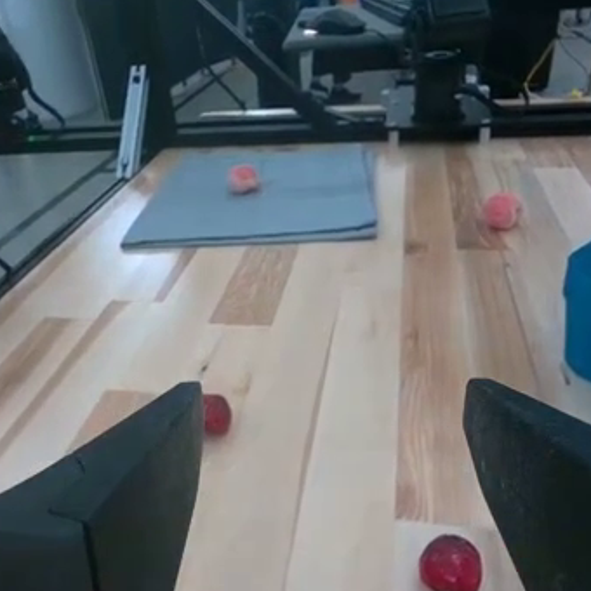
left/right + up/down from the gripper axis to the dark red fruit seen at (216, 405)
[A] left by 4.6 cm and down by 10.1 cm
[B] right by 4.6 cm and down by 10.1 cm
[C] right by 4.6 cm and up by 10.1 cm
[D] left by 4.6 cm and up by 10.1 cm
A
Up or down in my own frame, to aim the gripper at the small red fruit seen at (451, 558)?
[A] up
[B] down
B
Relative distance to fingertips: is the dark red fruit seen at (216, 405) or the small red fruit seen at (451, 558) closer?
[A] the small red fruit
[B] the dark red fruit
A
